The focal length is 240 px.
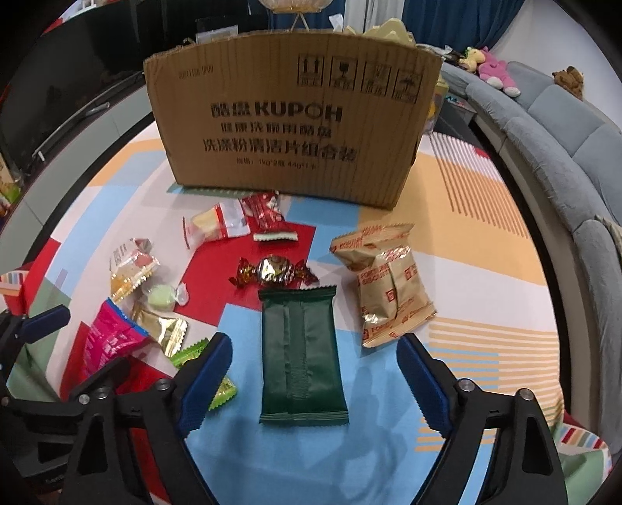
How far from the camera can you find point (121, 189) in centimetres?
24.0

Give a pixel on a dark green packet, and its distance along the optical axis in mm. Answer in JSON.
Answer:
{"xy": [301, 354], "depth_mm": 142}

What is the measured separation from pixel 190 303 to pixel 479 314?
9.38 inches

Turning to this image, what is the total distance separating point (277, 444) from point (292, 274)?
11.7 cm

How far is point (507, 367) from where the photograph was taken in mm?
142

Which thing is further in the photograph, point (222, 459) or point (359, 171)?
point (359, 171)

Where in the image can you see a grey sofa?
[564,140]

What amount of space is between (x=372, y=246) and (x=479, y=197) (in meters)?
0.229

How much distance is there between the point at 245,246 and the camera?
0.636 ft

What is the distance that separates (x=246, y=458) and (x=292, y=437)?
0.113 ft

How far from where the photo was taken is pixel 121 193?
0.773 ft

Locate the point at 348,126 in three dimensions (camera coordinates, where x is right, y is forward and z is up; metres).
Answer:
(0.025, 0.149, 0.101)

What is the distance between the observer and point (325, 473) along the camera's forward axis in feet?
0.355

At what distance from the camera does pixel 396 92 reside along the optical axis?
0.118m

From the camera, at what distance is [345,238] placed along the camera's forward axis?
6.07 inches

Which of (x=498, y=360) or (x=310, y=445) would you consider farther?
(x=498, y=360)

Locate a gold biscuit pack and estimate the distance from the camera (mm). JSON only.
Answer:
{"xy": [389, 288], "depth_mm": 140}

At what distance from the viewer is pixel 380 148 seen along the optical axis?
16.1 centimetres

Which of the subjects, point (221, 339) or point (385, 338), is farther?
point (385, 338)

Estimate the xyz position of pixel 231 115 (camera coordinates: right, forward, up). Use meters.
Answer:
(-0.064, 0.150, 0.117)
